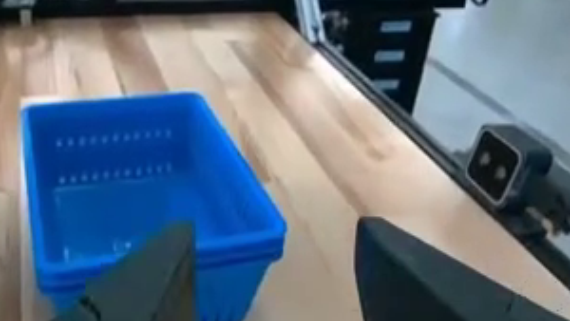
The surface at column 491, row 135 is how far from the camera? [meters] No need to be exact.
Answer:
0.45 meters
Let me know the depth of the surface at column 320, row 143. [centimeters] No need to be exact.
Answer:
51 centimeters
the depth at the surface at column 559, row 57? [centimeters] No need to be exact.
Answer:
349 centimeters
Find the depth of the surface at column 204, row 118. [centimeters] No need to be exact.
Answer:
38 centimeters
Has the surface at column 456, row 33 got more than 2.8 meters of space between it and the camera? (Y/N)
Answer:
Y
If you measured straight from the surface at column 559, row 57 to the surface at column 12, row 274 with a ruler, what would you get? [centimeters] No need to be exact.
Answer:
361 centimeters
